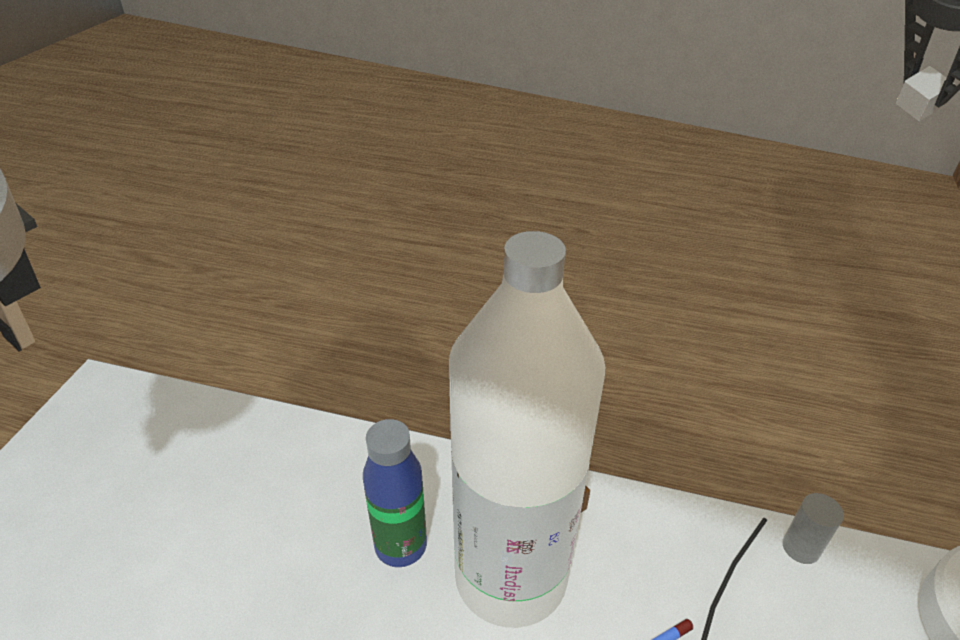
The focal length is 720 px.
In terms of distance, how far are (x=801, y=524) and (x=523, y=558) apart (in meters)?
0.23

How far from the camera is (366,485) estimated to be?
1.659ft

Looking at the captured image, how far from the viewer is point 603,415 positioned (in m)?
1.77

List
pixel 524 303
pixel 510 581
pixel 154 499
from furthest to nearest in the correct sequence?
pixel 154 499 → pixel 510 581 → pixel 524 303

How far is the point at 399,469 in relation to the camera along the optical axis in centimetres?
49.2

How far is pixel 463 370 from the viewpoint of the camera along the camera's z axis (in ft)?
1.27

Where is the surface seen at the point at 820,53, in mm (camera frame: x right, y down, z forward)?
(1222, -957, 2579)

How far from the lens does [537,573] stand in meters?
0.48

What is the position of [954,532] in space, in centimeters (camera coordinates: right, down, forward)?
(101.5, 45.5, 153.7)

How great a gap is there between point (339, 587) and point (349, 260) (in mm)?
1754

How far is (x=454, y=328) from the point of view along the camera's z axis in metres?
2.00

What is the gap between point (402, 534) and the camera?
0.53 meters

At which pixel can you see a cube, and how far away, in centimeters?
(921, 93), 73.4 centimeters

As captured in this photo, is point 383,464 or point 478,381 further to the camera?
point 383,464

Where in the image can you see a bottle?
[394, 494]

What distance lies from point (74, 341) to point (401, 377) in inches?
35.74

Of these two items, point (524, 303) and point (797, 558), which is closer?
point (524, 303)

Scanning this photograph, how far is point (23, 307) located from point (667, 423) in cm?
181.3

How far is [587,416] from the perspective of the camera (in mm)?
391
